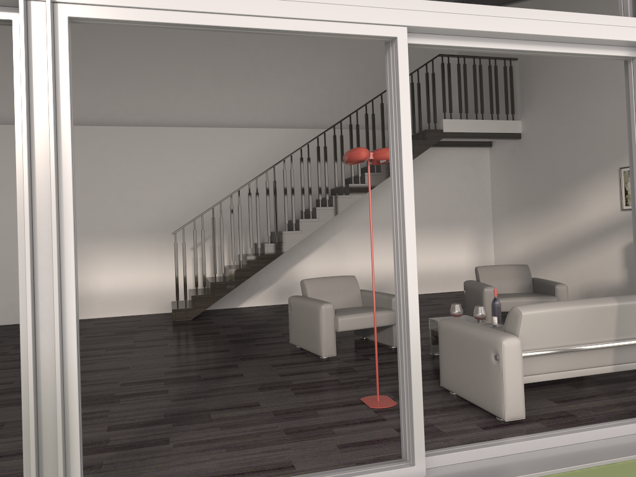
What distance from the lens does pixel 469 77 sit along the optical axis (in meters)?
11.1

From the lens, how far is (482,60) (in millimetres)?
10621

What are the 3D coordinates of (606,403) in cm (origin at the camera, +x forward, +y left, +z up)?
(369, -193, -125)

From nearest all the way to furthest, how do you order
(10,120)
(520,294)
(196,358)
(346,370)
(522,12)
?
1. (522,12)
2. (346,370)
3. (196,358)
4. (520,294)
5. (10,120)

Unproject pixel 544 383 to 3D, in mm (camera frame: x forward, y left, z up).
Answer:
(4192, -1724, -1267)

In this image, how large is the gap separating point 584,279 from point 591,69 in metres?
3.08

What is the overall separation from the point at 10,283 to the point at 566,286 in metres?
7.66

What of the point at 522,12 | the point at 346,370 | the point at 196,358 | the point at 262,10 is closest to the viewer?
the point at 262,10

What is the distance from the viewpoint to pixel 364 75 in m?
11.0

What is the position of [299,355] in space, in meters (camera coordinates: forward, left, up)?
(5.45, 0.19, -1.37)

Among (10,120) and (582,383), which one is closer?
(582,383)

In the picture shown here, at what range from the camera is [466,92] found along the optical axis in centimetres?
930

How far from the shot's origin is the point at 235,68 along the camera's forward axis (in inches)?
404

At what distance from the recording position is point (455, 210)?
10277 millimetres

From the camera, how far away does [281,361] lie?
5.24 metres

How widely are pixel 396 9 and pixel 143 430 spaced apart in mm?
2927

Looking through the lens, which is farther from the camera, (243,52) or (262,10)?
(243,52)

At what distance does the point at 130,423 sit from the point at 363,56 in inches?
350

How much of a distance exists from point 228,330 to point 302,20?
517 cm

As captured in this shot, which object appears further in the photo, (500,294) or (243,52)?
(243,52)

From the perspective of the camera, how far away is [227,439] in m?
3.30

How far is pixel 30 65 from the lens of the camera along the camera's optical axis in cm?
225

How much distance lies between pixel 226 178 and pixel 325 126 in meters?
2.54
